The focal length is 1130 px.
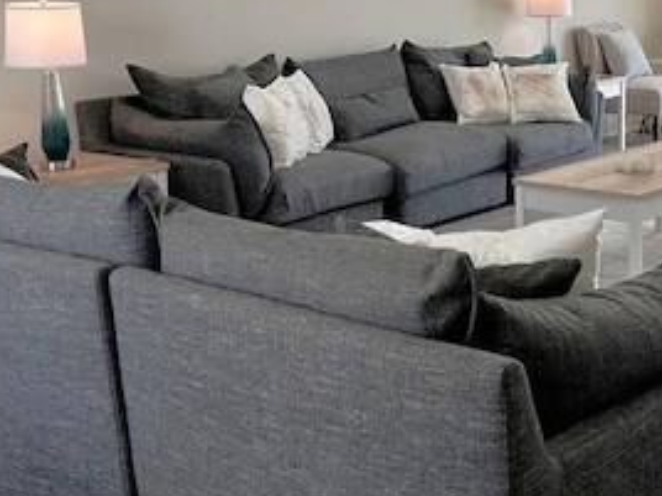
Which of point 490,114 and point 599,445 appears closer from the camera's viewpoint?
point 599,445

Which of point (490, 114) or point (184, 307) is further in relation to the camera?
point (490, 114)

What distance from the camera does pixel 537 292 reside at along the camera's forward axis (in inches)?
83.2

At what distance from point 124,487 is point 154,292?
0.47 metres

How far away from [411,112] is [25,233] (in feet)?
12.1

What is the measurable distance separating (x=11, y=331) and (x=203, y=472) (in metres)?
0.64

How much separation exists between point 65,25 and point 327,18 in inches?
79.4

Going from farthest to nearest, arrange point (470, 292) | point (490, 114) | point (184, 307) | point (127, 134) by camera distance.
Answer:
point (490, 114) → point (127, 134) → point (184, 307) → point (470, 292)

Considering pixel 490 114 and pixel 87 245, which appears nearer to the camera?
pixel 87 245

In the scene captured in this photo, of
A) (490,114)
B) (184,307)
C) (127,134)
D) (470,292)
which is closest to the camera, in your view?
(470,292)

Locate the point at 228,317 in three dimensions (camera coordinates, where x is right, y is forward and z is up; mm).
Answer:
(-180, 2103, -121)

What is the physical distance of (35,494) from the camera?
8.98ft

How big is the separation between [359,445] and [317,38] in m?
4.45

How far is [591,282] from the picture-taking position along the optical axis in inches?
91.8

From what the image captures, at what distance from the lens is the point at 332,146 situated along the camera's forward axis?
554 cm

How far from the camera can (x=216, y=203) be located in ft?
15.4

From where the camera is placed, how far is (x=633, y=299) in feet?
6.85

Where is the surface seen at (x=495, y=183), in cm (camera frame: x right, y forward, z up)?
(85, 583, 33)

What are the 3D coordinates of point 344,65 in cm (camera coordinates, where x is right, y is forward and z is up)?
(7, 600, 97)

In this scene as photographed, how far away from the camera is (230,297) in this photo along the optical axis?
2.13m

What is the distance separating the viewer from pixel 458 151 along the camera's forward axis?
18.2 feet

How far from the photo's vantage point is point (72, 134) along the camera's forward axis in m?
5.19

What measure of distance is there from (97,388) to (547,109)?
4196 millimetres
